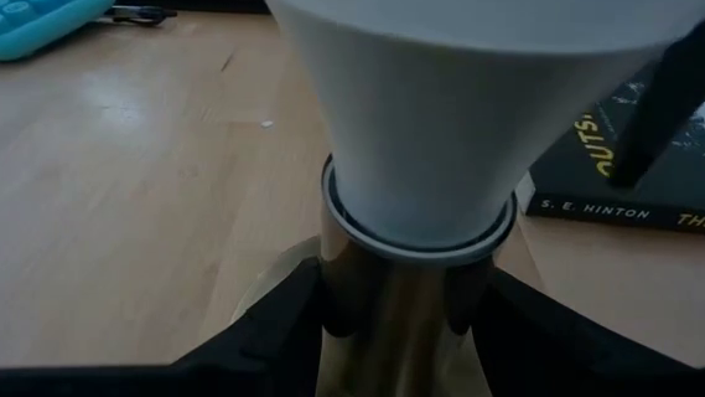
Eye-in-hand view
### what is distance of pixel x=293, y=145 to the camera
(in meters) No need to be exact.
Around 0.22 meters

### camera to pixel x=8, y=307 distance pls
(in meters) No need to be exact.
Around 0.14 meters

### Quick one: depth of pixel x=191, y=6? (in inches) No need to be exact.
Around 14 inches

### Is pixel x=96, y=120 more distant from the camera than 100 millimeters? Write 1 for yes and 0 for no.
1

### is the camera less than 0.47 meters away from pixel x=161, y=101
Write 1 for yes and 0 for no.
1

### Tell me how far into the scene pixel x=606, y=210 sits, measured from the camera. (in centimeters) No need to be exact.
Around 19 centimeters

